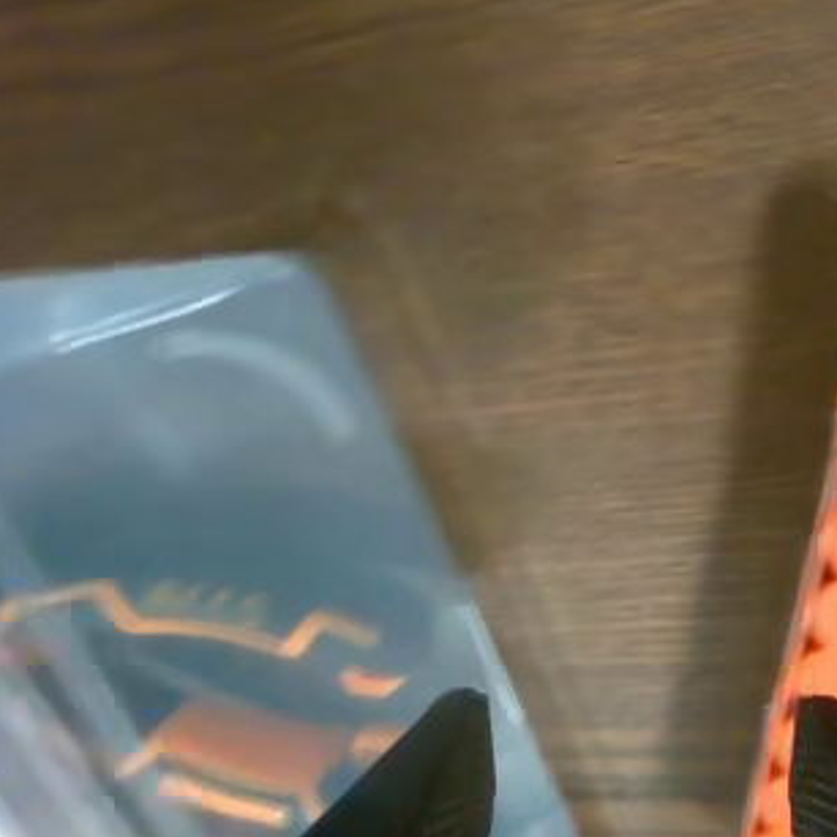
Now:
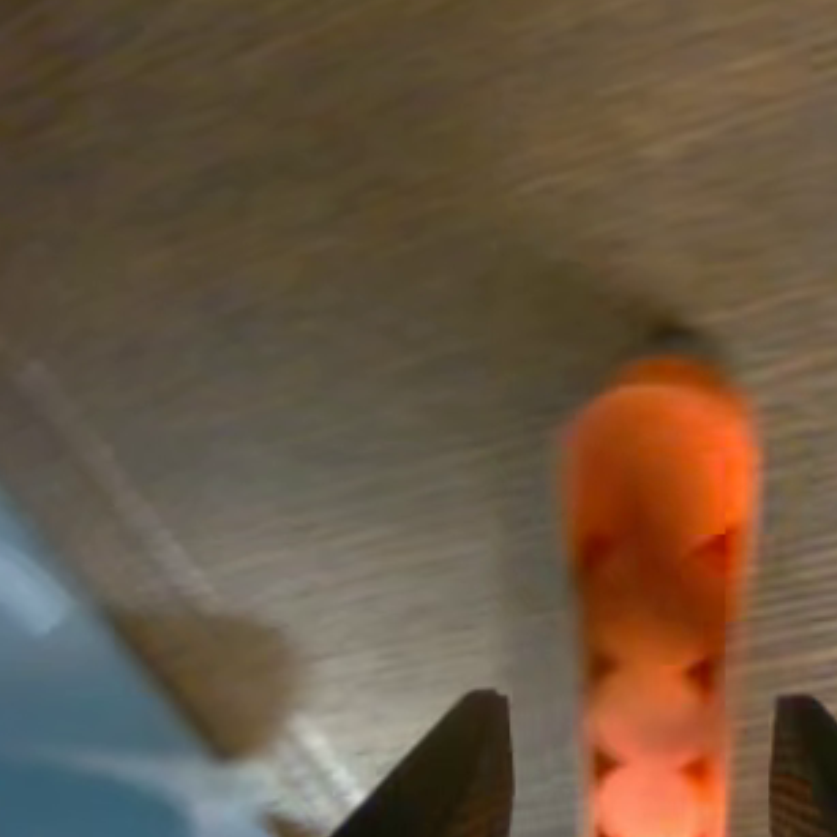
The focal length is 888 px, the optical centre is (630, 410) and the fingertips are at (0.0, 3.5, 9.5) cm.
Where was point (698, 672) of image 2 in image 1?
out of view
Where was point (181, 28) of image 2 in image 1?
out of view
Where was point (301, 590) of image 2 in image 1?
[567, 434]
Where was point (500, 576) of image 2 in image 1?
[733, 443]
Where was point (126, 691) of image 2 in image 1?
[403, 496]
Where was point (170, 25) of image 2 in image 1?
out of view
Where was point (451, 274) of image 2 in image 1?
[757, 196]
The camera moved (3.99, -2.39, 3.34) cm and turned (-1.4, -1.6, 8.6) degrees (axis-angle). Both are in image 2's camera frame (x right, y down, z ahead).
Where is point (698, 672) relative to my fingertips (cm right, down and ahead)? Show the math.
In image 1: out of view, so can't triangulate
Depth by eye ≈ 9.5 cm
Right of the camera = (x − centre x) × depth / focal length = (698 − 630) × 9.5 / 888 = 0.7 cm
Down from the camera = (y − centre y) × depth / focal length = (672 − 410) × 9.5 / 888 = 2.8 cm
Offset = (right, down, depth) − fingertips = (0.7, 2.8, 9.5) − (0.0, 3.5, 9.5) = (0.7, -0.7, 0.0) cm
Would closing now pinch that exact spot? yes
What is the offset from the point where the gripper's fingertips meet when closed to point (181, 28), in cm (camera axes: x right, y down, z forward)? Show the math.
In image 1: out of view, so can't triangulate
Depth by eye ≈ 10.0 cm
Right of the camera = (x − centre x) × depth / focal length = (181 − 630) × 10.0 / 888 = -5.1 cm
Down from the camera = (y − centre y) × depth / focal length = (28 − 410) × 10.0 / 888 = -4.3 cm
Offset = (right, down, depth) − fingertips = (-5.1, -4.3, 10.0) − (0.0, 3.5, 9.5) = (-5.1, -7.8, 0.5) cm
Would closing now pinch that exact spot? no
